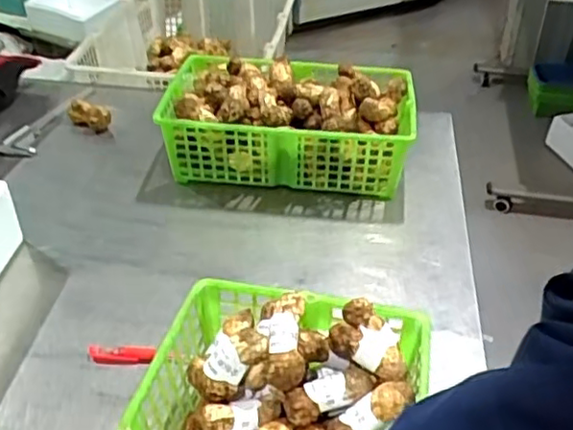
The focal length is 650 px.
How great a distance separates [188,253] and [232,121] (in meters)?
0.170

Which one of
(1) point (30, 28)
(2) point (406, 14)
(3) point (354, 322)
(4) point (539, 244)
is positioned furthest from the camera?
(2) point (406, 14)

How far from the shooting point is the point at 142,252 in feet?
2.534

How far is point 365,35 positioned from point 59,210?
207.8cm

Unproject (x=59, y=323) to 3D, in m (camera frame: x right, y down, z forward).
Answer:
(-0.233, 0.112, 0.679)

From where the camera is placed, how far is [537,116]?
2.281 meters

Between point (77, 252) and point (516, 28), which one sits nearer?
point (77, 252)

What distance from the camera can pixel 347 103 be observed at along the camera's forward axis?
0.858 m

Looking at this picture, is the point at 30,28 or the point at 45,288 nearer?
the point at 45,288

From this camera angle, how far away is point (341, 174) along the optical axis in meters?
0.846

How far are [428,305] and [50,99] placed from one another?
72.2cm

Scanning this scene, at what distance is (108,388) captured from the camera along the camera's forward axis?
24.71 inches

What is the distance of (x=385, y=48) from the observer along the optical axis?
106.81 inches

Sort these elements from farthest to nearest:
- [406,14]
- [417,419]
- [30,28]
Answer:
[406,14], [30,28], [417,419]

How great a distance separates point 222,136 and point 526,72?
1920 millimetres

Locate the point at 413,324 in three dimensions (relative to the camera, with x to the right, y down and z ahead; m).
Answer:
(0.112, 0.097, 0.571)

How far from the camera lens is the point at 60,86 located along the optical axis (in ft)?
3.513

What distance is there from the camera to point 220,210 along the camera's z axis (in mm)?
831

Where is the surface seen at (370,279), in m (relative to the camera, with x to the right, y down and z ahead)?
(0.096, 0.075, 0.749)

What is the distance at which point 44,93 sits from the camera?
1.089 meters

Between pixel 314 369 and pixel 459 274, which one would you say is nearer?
pixel 314 369

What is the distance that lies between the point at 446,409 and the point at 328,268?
0.454 m

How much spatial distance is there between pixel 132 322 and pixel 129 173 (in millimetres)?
265
